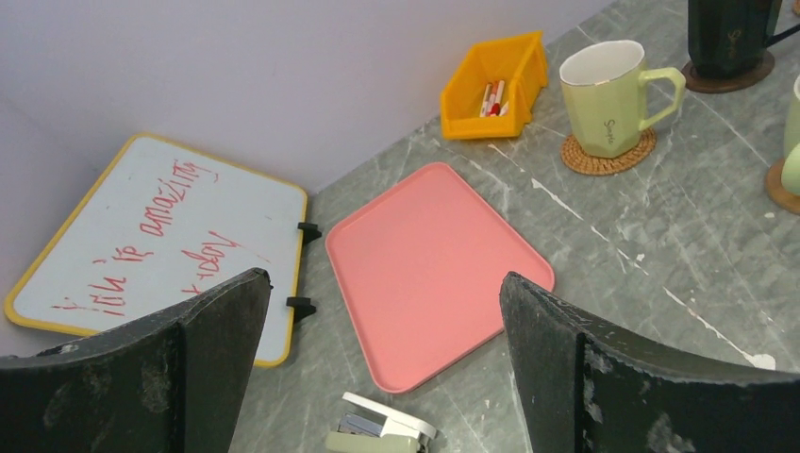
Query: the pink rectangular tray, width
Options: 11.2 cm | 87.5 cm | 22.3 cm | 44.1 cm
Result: 22.3 cm
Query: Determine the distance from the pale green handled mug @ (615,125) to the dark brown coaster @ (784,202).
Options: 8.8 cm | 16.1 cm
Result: 16.1 cm
